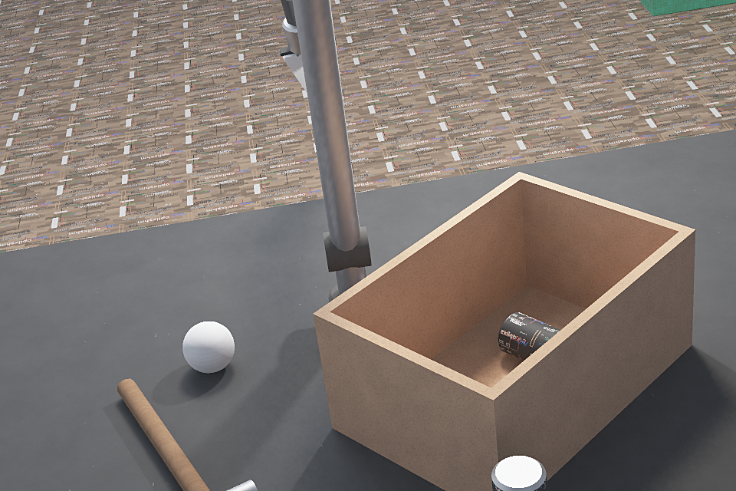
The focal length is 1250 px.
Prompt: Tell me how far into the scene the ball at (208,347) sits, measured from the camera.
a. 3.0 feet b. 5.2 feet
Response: b.

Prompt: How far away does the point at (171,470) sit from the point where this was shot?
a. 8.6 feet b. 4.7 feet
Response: b.

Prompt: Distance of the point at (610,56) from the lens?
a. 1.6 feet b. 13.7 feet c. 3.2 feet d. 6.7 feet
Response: b.

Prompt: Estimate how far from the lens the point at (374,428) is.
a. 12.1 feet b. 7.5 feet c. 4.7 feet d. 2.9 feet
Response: c.

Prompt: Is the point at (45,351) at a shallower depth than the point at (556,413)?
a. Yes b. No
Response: b.

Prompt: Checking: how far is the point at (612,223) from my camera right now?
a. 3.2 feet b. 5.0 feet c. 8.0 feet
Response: b.

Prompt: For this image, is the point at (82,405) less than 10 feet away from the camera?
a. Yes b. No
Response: a.

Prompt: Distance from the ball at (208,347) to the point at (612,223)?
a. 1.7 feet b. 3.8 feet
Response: a.

